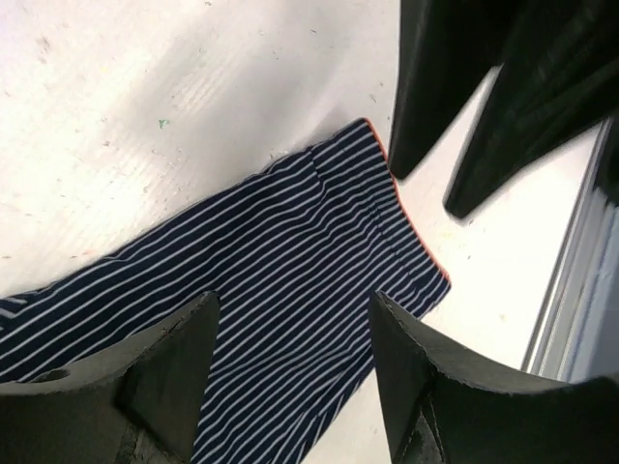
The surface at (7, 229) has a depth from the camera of 0.18 m.
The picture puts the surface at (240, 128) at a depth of 0.24 m.
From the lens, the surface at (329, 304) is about 0.26 m away.
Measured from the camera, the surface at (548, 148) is 0.13 m away.
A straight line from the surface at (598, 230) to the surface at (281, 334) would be 0.41 m long.
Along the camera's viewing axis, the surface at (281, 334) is 0.24 m out.
